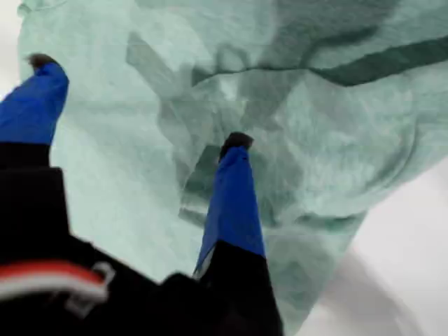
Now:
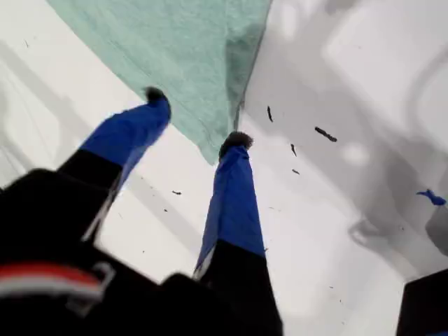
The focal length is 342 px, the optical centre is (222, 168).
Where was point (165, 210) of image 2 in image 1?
out of view
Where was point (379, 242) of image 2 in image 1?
out of view
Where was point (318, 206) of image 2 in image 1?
out of view
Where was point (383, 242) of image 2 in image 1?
out of view
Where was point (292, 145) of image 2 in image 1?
out of view
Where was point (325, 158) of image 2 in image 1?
out of view
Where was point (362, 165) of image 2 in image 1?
out of view
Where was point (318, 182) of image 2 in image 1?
out of view
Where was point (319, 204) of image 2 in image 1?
out of view
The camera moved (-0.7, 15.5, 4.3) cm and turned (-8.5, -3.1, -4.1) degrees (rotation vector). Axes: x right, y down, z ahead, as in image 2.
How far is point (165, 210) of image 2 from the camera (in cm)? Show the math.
Match in image 1: out of view, so can't triangulate
Estimated depth ≈ 32.1 cm
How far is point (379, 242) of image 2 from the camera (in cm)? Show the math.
Match in image 1: out of view, so can't triangulate
Estimated depth ≈ 22.1 cm
